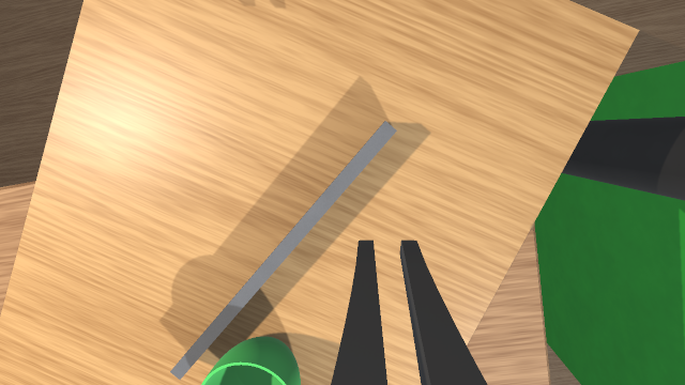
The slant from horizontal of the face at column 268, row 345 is 79 degrees.
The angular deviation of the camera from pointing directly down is 11 degrees.
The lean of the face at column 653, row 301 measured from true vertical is 0 degrees.
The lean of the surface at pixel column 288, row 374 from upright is 2 degrees.
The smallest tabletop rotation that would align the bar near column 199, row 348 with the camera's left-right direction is 50 degrees.
